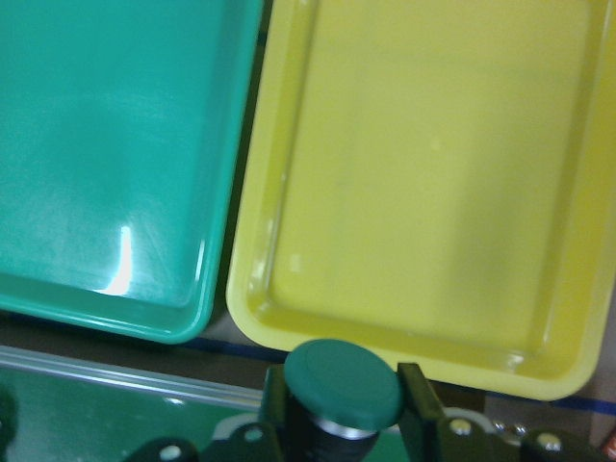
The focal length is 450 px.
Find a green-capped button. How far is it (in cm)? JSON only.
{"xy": [339, 379], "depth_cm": 14.0}
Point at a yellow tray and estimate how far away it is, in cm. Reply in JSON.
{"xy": [426, 223], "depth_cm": 33.8}
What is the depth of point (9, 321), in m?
0.35
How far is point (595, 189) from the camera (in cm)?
31.9
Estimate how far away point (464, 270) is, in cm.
33.8
